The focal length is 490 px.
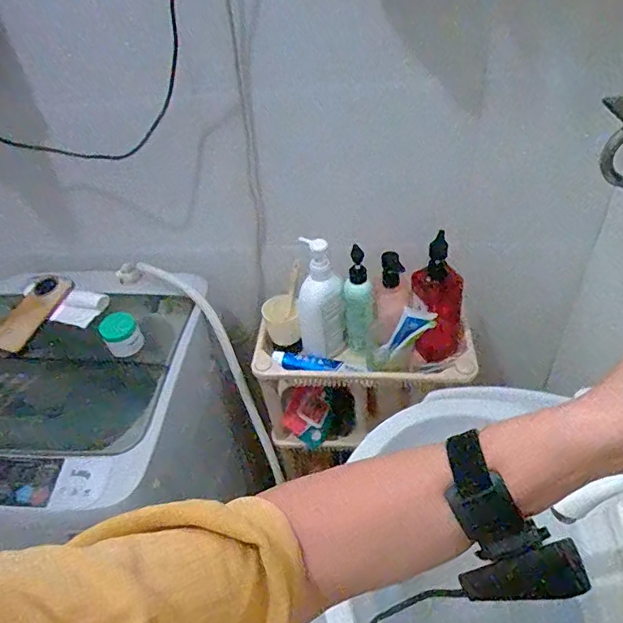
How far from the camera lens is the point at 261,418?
1039mm

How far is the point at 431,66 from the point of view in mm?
734

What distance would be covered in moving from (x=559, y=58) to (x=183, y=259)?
79.0 centimetres

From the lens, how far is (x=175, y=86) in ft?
2.422

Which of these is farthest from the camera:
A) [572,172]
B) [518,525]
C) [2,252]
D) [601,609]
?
[2,252]

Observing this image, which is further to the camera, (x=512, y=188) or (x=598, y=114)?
(x=512, y=188)

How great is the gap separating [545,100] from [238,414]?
31.17 inches

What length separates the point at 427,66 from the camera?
73.6cm

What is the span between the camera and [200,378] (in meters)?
0.970

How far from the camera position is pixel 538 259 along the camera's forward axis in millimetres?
943

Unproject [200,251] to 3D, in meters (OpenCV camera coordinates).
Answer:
(-0.246, -0.134, 1.085)

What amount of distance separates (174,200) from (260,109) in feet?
0.884

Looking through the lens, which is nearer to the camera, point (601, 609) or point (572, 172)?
point (601, 609)

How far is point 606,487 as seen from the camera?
45.1 centimetres

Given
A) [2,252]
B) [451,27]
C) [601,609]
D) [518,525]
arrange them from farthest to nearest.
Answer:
[2,252]
[451,27]
[601,609]
[518,525]

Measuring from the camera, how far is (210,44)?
0.691 meters

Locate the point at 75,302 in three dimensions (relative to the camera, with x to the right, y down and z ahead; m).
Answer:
(-0.436, -0.016, 0.905)

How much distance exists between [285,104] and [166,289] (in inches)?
15.81

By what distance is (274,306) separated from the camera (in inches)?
35.93

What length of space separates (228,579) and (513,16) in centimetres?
74.0

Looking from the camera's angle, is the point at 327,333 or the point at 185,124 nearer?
the point at 185,124

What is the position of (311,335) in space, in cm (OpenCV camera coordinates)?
(-0.1, 4.5, 92.2)

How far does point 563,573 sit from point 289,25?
31.74 inches
